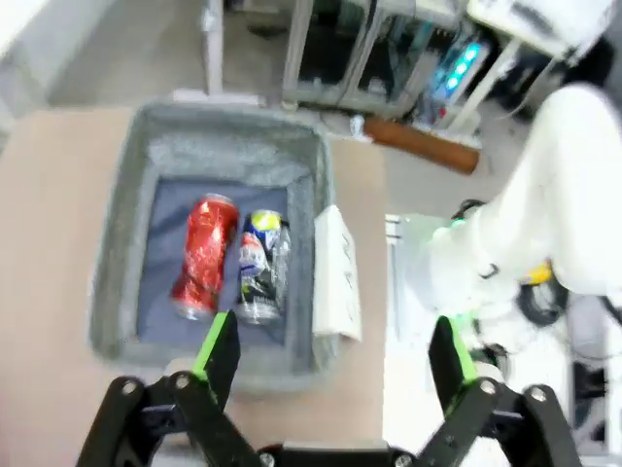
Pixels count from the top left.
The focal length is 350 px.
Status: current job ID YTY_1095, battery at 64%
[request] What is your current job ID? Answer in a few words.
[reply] It is YTY_1095
[request] What depth would a depth sensor at the camera report for the red can seen at x=205, y=255? (Unit: centimeters)
[reply] 35.0
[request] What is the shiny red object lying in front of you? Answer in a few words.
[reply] A red drink can
[request] Which sits further from the lens, pixel x=572, y=358 or pixel x=423, y=28?
[reply] pixel x=423, y=28
[request] Based on this photo, what's the distance between pixel x=598, y=97 and the black can seen at x=263, y=266? (Unit: centimeters)
[reply] 41.6
[request] Given the black can seen at x=263, y=266 and pixel x=414, y=194, return the one farther from the camera.
[reply] pixel x=414, y=194
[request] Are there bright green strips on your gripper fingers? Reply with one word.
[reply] Yes
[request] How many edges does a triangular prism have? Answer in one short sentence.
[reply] A triangular prism has nine edges.
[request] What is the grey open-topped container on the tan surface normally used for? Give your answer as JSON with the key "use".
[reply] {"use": "holding or storing items"}
